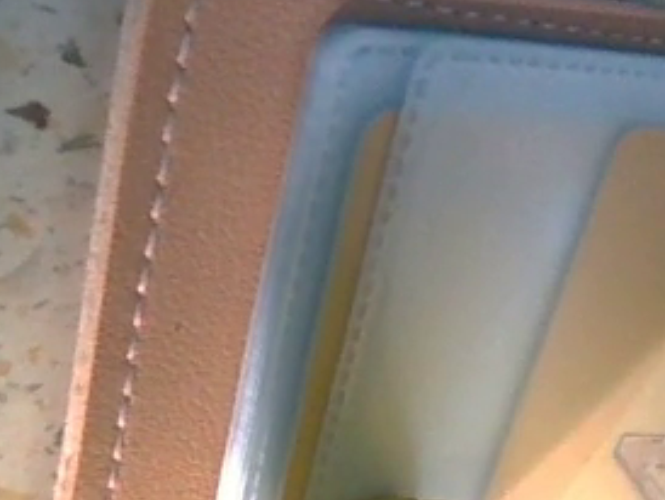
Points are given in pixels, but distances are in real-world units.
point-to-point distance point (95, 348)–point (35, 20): 1 in
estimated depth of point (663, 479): 5 in
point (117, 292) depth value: 3 in
